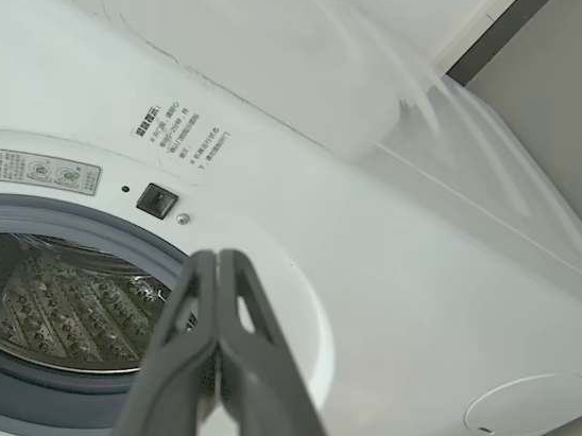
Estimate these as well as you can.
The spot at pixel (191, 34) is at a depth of 31 centimetres.
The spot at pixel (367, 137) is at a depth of 38 centimetres.
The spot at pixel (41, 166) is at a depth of 32 centimetres.
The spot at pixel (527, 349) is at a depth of 45 centimetres.
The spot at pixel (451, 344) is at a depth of 44 centimetres.
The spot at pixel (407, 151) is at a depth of 42 centimetres.
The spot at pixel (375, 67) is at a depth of 57 centimetres.
